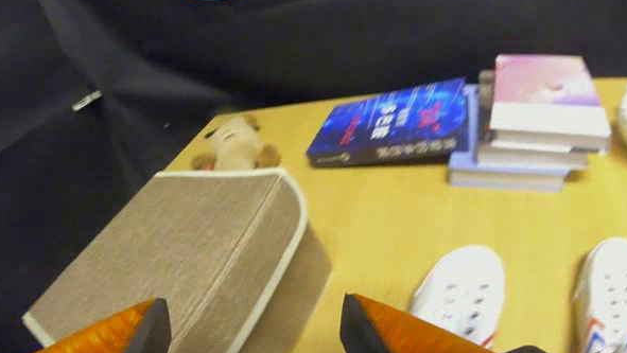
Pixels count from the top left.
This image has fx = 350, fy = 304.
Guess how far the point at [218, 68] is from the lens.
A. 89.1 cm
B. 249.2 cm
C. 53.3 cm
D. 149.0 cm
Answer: A
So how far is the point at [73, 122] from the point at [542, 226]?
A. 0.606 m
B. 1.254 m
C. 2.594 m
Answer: B
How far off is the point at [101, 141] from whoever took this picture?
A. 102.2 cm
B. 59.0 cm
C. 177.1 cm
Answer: A
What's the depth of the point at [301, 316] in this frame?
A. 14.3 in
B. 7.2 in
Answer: A
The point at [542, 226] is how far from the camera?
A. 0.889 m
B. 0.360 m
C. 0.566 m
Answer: B
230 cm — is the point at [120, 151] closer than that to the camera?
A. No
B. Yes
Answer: B
